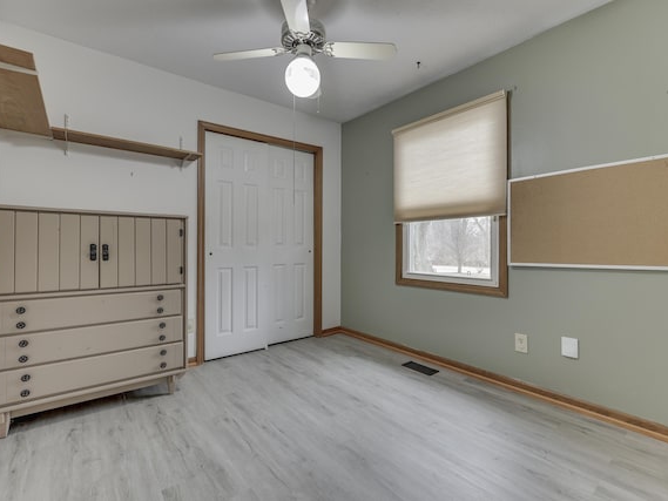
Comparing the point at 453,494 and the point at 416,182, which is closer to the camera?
the point at 453,494

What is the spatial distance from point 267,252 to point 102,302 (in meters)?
1.59

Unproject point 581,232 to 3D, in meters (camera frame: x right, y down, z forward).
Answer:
(1.54, -0.11, 2.11)

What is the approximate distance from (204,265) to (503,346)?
2535mm

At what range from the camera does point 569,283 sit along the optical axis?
218 cm

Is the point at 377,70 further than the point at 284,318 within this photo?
No

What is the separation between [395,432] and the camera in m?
1.89

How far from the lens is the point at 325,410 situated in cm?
213

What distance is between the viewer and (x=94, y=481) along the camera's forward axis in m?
1.45

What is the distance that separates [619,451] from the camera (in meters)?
1.73

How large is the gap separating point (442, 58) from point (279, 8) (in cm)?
129

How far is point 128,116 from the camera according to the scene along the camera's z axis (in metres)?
2.56

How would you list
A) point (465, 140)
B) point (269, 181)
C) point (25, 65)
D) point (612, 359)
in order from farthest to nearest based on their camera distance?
1. point (269, 181)
2. point (465, 140)
3. point (612, 359)
4. point (25, 65)

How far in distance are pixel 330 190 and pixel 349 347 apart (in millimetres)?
1788

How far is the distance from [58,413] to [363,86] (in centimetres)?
333

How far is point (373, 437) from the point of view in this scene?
184cm

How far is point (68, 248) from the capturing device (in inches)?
76.3

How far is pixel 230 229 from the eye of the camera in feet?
10.3

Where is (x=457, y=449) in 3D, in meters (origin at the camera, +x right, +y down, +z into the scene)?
(0.64, 1.03, 1.74)

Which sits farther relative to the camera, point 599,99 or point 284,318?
point 284,318

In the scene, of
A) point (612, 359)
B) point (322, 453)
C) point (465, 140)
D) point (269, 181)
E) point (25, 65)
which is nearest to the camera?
point (25, 65)

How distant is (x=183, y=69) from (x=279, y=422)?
109 inches

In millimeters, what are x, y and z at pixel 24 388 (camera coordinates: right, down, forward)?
(-1710, 763, 1787)
